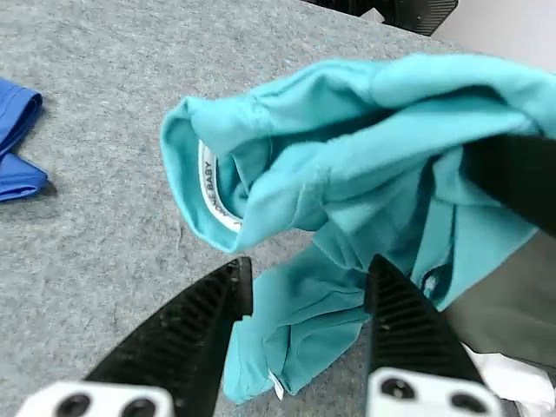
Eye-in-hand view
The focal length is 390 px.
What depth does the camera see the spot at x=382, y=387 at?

7.5 centimeters.

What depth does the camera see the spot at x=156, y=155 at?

33.7 centimeters.

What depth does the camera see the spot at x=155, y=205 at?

31.9 centimeters.

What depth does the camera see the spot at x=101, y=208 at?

31.0 centimeters.

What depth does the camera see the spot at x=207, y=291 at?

11.5 centimeters.

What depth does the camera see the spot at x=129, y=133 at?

34.1 centimeters.

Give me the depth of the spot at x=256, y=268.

31.1 centimeters.

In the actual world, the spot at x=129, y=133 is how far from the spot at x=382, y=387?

31.6 centimeters.

